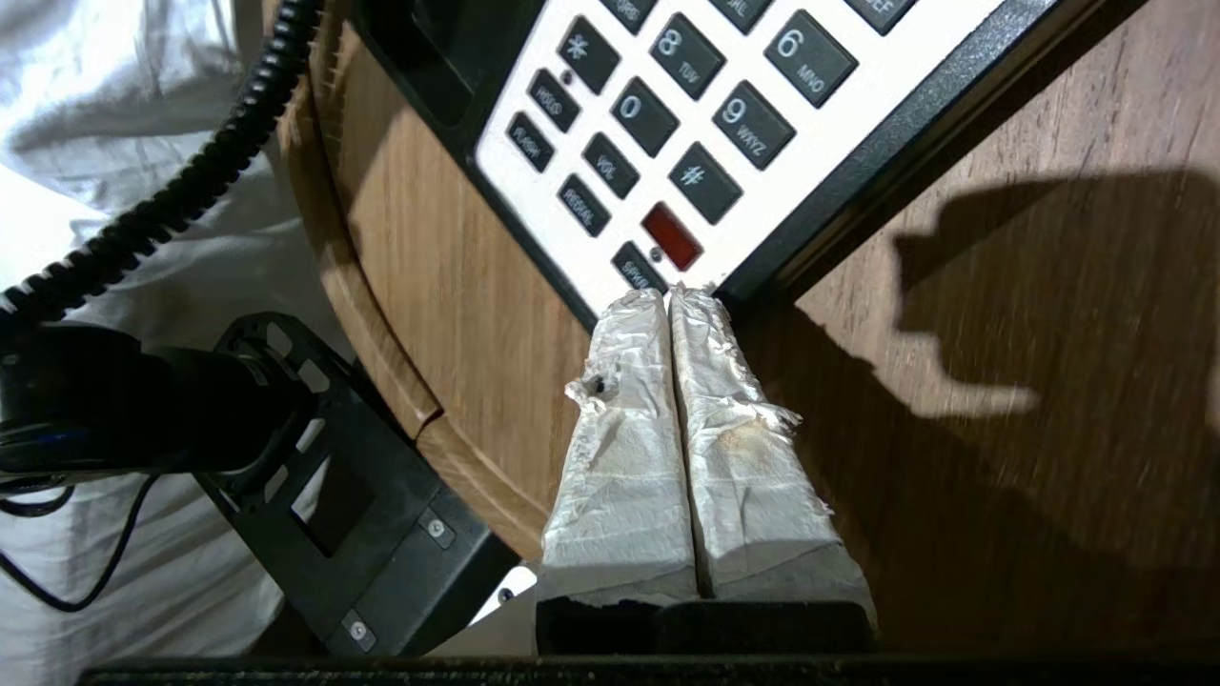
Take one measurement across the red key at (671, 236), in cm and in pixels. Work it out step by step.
Physical size: about 1.5 cm
Opposite edges: (650, 210), (693, 263)
Size in the image = sqrt((693 - 650)^2 + (263 - 210)^2) = 68 px
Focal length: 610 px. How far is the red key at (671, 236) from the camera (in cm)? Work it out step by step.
Depth = focal length * physical size / size in the image = 610 * 1.5 / 68 = 13.5 cm
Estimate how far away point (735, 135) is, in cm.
12.1
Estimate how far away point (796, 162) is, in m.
0.12
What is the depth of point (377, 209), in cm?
24.0
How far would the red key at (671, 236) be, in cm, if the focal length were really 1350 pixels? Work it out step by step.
Depth = focal length * physical size / size in the image = 1350 * 1.5 / 68 = 29.8 cm
